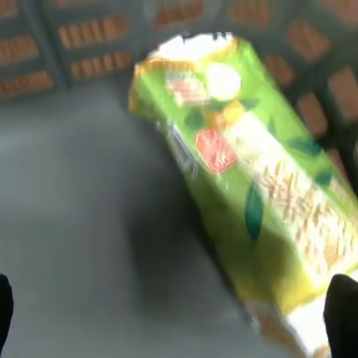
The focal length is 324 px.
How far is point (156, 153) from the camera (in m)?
0.174
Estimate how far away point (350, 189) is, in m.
0.142
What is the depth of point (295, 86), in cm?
15.9
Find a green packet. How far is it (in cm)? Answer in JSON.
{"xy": [262, 189], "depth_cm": 12.9}
